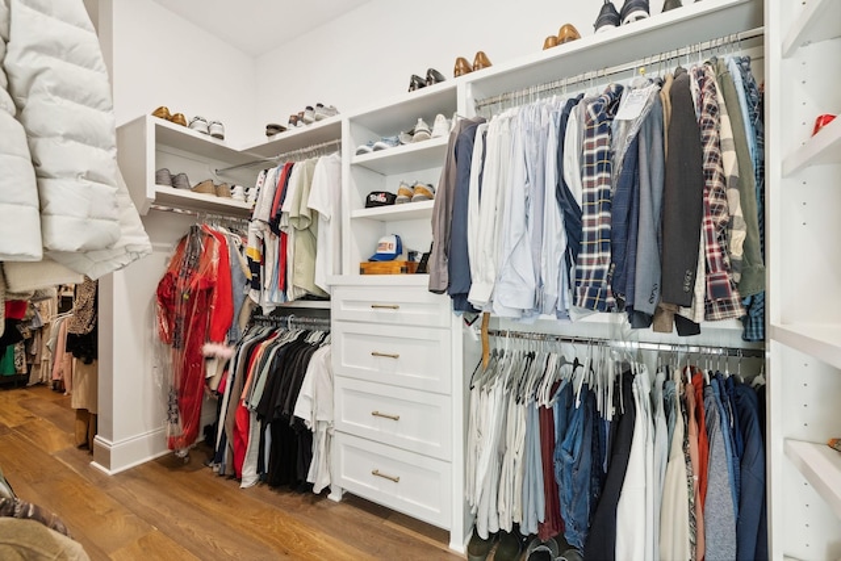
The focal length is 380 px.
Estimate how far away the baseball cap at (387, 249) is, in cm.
193.5
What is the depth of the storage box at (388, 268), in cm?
181.7
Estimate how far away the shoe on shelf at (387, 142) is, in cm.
183.9
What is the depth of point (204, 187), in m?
2.29
